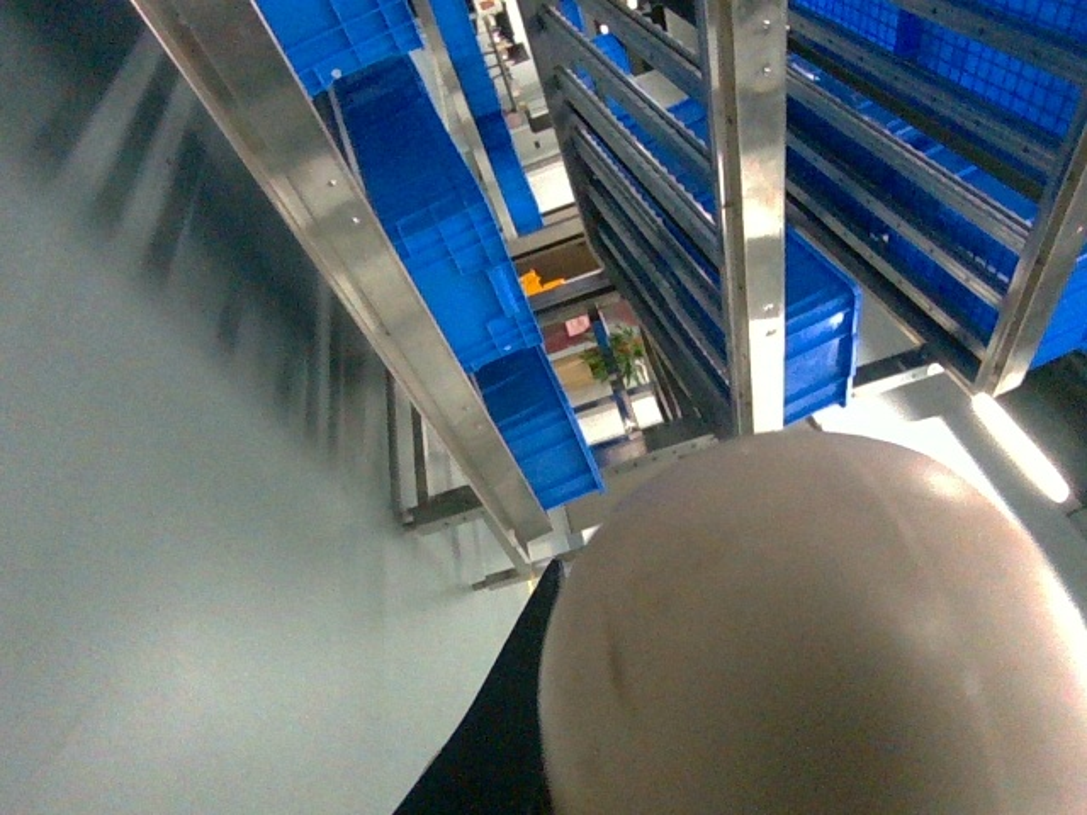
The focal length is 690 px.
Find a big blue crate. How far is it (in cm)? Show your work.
Pixel: (527, 403)
Edges: (507, 445), (573, 412)
Apparent size = √((573 − 507)² + (445 − 412)²) = 74 px
Real size ≈ 14.5 cm
Depth = focal length × real size / apparent size = 690 × 14.5 / 74 = 135.2 cm
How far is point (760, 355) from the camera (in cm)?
123.2
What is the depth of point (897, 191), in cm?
154.4
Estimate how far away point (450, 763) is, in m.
0.085
